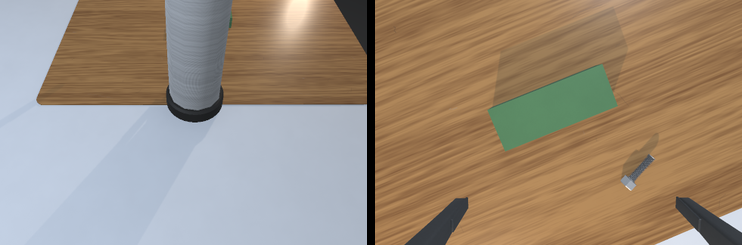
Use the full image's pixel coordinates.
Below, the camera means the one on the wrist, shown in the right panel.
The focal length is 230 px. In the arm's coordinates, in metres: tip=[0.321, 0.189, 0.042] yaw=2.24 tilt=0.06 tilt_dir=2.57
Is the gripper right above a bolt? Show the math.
Bolt: pixel (636, 172)
Going straight down, the gripper lands at: (555, 146)
Gap right in the image ~ 0.074 m
Gap up in the image ~ -0.026 m
Image right, in the arm's axes = (cos(yaw), sin(yaw)) = (cos(2.24), sin(2.24)) = (-0.620, 0.784)
Image up, in the arm's axes = (-sin(yaw), cos(yaw)) = (-0.784, -0.620)
Move = gap right * image right + gap up * image up = 0.074 * (-0.620, 0.784) + (-0.026) * (-0.784, -0.620) = (-0.025, 0.074) m
New position = tip + move = (0.321, 0.189) + (-0.025, 0.074) = (0.296, 0.263) m
Distance to move = sqrt((-0.025)**2 + 0.074**2) = 0.078 m
Lined up (within 0.02 m)? 0.078 >= 0.02, so no
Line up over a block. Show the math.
Block: pixel (553, 107)
Going straight down, the gripper lands at: (555, 146)
Gap right in the image ~ -0.004 m
Gap up in the image ~ 0.039 m
Image right, in the arm's axes = (cos(yaw), sin(yaw)) = (cos(2.24), sin(2.24)) = (-0.620, 0.784)
Image up, in the arm's axes = (-sin(yaw), cos(yaw)) = (-0.784, -0.620)
Move = gap right * image right + gap up * image up = -0.004 * (-0.620, 0.784) + 0.039 * (-0.784, -0.620) = (-0.028, -0.027) m
New position = tip + move = (0.321, 0.189) + (-0.028, -0.027) = (0.293, 0.162) m
Distance to move = sqrt((-0.028)**2 + (-0.027)**2) = 0.039 m
Lined up before the move (within 0.02 m)? 0.039 >= 0.02, so no
